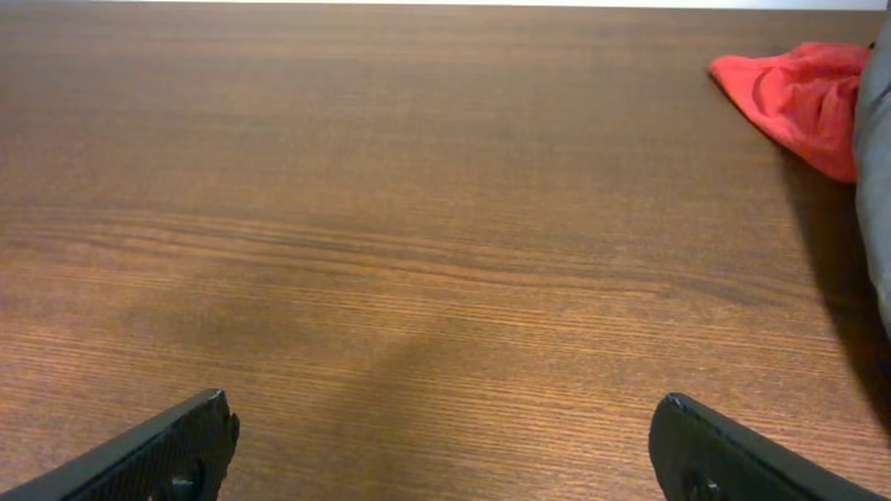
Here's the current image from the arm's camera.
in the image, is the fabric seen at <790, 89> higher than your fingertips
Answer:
Yes.
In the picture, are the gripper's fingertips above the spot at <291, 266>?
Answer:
No.
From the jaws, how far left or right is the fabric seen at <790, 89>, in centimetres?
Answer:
Right: 28.5 centimetres.
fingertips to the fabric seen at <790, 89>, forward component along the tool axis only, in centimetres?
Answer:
32.0 centimetres.
